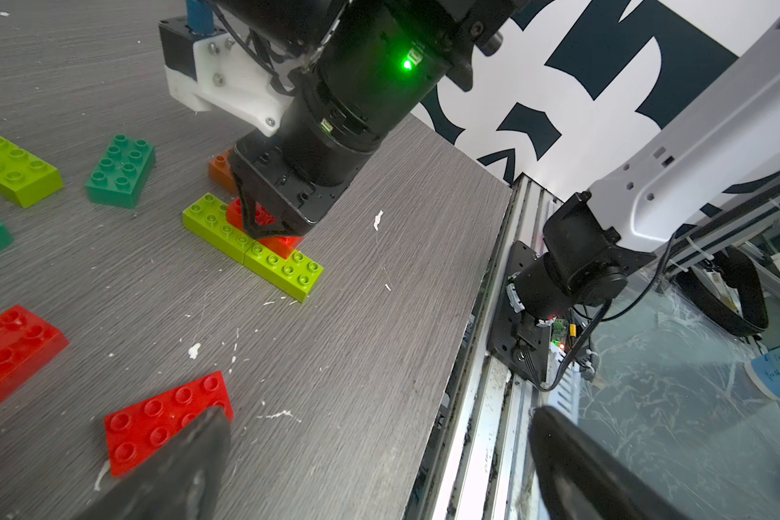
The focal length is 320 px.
Q1. Report the depth value at the lime studded brick seen at (12, 179). Roughly is fine.
A1. 9 inches.

Q2. The gripper needs to line up with the lime studded brick seen at (12, 179); what side-to-side move does that take? Roughly is fine.
A2. 10 inches to the left.

Q3. What is the vertical displacement of the lime studded brick seen at (12, 179) from the gripper axis in the gripper's frame? Roughly is fine.
A3. 1 inch up.

